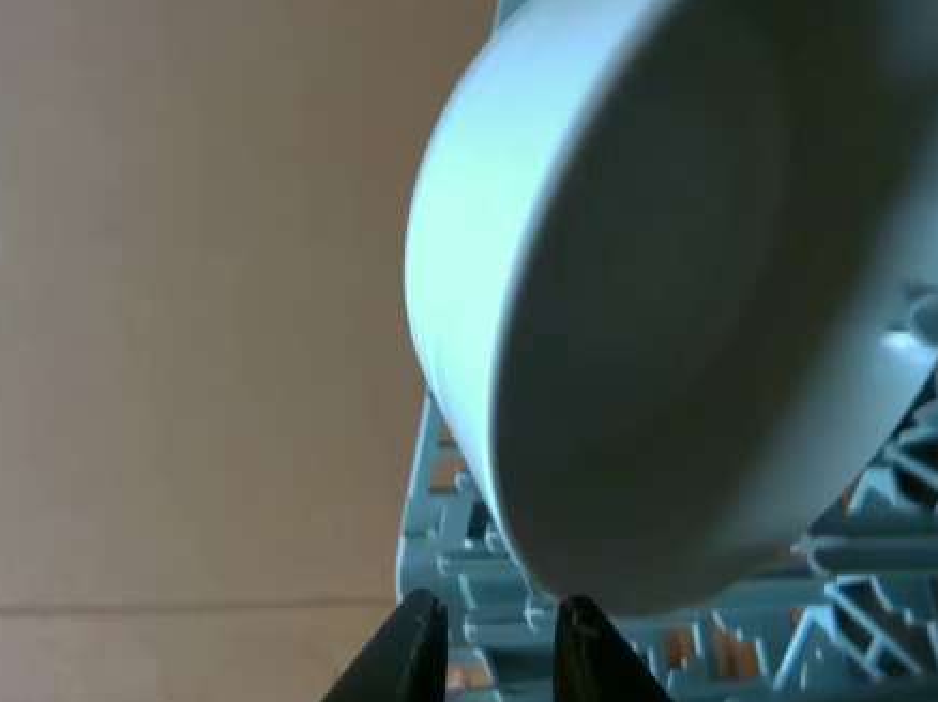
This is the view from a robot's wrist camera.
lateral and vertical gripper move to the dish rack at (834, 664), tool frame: Right 109 millimetres, down 110 millimetres.
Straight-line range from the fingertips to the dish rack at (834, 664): 179 millimetres.
